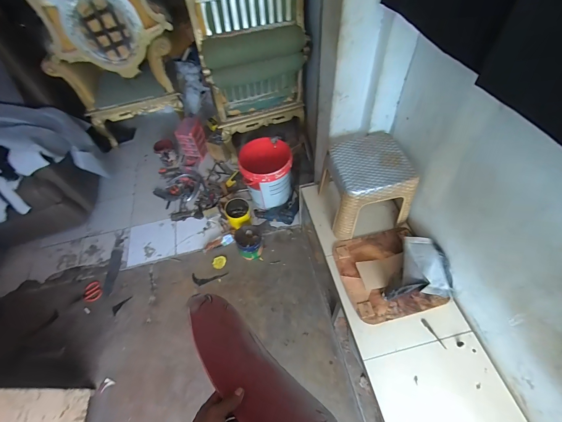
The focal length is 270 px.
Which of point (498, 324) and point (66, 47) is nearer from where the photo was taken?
point (498, 324)

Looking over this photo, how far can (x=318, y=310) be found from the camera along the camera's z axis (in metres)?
1.389

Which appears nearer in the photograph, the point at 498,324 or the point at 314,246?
the point at 498,324

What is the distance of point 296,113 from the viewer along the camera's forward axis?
1.817 m

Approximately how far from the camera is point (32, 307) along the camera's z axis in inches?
55.68

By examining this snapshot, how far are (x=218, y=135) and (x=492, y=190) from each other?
1.694 meters

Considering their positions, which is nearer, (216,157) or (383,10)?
(383,10)

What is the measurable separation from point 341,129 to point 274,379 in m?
0.966

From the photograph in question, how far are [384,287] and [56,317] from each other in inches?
63.40

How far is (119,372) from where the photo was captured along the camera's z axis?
1.256 meters

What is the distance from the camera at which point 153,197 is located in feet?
6.249

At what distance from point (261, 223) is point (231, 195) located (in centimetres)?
28.0

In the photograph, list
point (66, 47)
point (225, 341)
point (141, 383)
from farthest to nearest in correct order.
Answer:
1. point (66, 47)
2. point (141, 383)
3. point (225, 341)

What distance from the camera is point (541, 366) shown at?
0.707 m

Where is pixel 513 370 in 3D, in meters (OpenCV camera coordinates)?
(0.682, 0.466, 0.793)

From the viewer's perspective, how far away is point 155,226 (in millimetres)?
1712

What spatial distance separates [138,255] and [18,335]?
627 millimetres

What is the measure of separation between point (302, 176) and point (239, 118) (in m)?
0.578

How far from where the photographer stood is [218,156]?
1984mm

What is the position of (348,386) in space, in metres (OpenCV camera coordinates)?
(0.289, 0.747, 1.154)

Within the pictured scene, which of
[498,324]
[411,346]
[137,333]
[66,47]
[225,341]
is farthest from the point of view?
[66,47]

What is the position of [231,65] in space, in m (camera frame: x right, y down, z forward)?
(-0.268, -0.797, 1.480)

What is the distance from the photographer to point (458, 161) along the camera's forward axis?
838 mm
